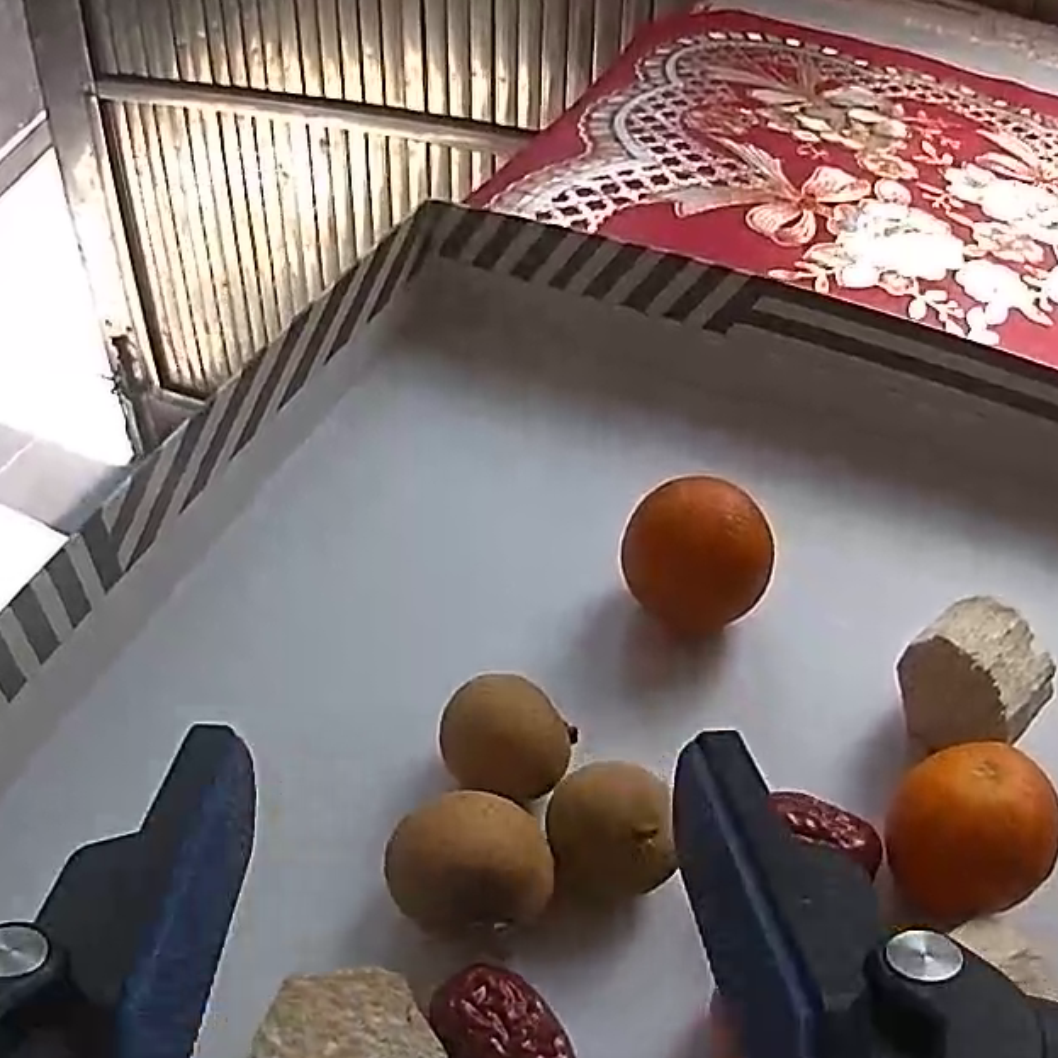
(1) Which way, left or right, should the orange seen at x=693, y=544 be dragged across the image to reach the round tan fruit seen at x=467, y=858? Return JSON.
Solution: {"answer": "left"}
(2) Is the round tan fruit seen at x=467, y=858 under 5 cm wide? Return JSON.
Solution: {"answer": true}
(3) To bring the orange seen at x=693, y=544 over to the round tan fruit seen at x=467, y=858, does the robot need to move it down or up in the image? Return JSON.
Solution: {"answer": "down"}
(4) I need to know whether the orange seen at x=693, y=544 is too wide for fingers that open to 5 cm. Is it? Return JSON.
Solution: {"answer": false}
